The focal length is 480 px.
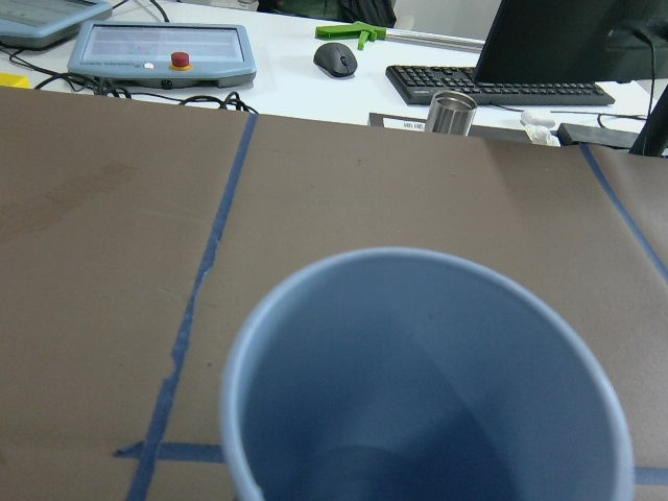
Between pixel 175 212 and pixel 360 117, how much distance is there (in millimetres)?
465

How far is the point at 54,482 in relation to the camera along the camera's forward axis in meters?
0.25

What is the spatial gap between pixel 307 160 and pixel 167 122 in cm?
16.0

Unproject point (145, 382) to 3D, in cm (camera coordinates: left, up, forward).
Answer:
(11.5, -8.1, 29.4)

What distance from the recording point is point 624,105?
3.155ft

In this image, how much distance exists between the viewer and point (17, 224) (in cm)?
38.1

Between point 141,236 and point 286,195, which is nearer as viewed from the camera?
point 141,236

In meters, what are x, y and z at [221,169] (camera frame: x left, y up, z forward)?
(0.110, 0.077, 0.469)

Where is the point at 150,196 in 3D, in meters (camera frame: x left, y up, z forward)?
(0.163, 0.046, 0.425)

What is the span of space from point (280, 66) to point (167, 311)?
0.70 metres

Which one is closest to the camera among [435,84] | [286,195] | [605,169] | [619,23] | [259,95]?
[286,195]

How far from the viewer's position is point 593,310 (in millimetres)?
385

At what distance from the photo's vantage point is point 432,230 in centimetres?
43.7

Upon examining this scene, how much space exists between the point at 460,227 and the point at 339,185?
122 millimetres

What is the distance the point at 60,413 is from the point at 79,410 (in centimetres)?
1.0

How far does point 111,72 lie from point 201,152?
15.21 inches

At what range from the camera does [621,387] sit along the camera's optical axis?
1.092 ft

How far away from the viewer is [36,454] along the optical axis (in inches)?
10.04

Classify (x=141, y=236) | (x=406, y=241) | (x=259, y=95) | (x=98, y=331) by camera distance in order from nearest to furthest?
1. (x=98, y=331)
2. (x=141, y=236)
3. (x=406, y=241)
4. (x=259, y=95)

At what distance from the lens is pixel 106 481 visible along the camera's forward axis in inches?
9.83

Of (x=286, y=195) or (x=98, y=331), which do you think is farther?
(x=286, y=195)

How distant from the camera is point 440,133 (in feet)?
1.99

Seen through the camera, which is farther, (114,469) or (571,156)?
(571,156)
